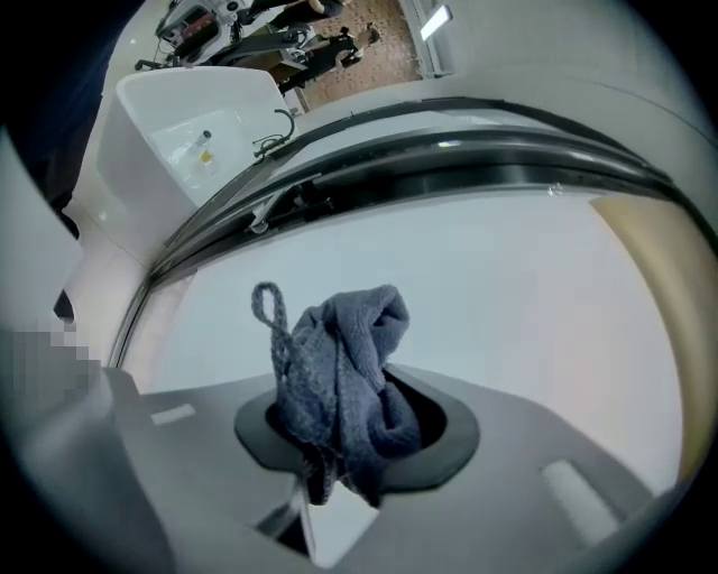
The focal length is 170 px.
the bunched grey-blue cloth at 343,369 z distance from camera	77 mm
depth order point 284,133 vs point 367,346 - farther	Point 284,133
Distance (the bunched grey-blue cloth at 343,369, point 465,196)	245 mm
viewer distance to point 465,196	191 mm
